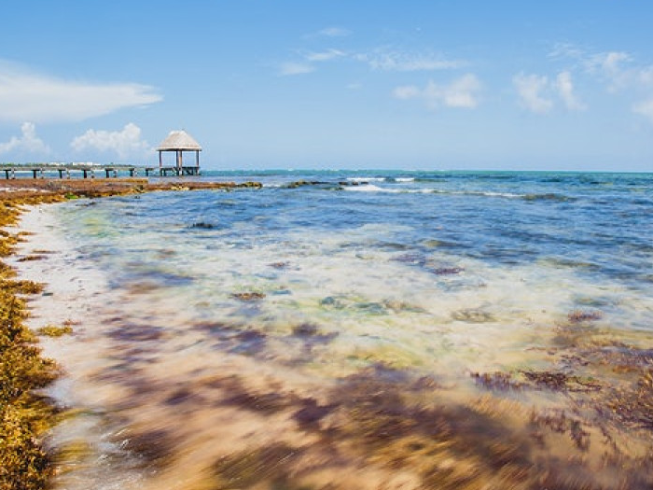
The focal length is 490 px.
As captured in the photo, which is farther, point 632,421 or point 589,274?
point 589,274

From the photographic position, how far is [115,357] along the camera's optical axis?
491cm

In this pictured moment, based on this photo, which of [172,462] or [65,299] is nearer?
[172,462]

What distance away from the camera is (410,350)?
5098 millimetres

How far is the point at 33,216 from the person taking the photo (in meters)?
18.7

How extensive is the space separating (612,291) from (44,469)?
7.40m

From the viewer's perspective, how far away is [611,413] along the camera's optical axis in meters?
3.64

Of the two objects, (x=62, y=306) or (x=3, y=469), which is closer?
(x=3, y=469)

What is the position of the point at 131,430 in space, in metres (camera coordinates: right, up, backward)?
(-1.36, -1.31, -3.57)

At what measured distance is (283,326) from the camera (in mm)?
5954

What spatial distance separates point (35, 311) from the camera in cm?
637

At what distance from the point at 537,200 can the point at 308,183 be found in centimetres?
3013

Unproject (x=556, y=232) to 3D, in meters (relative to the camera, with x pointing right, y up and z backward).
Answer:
(6.97, 0.36, -14.25)

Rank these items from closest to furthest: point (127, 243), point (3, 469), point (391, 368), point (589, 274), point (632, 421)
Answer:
1. point (3, 469)
2. point (632, 421)
3. point (391, 368)
4. point (589, 274)
5. point (127, 243)

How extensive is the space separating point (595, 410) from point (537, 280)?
4663mm

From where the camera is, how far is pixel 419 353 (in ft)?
16.5

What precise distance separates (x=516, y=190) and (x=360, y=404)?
40.6 metres

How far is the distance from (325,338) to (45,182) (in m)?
43.8

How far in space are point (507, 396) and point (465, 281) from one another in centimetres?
424

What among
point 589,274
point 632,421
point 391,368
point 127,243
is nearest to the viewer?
point 632,421

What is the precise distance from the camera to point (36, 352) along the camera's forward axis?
4.82 meters

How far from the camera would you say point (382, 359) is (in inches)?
192

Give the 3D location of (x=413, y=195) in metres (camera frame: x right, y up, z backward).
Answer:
(6.46, 3.62, -35.43)
